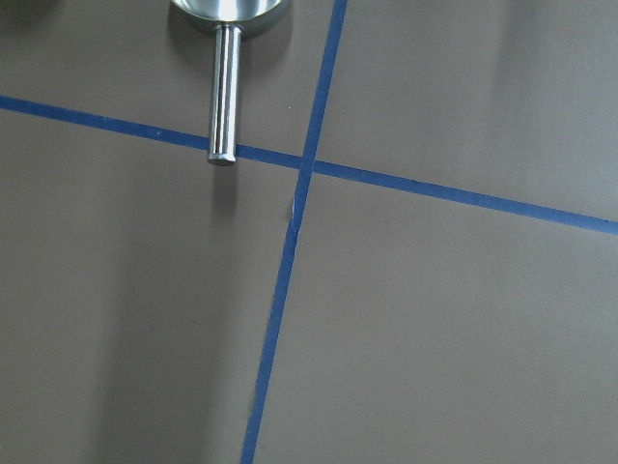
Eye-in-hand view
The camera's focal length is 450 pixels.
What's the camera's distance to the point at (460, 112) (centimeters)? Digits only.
35.5

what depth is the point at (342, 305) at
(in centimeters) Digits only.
35.2

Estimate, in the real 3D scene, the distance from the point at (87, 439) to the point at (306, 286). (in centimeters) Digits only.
20.6

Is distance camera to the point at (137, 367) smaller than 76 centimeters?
Yes

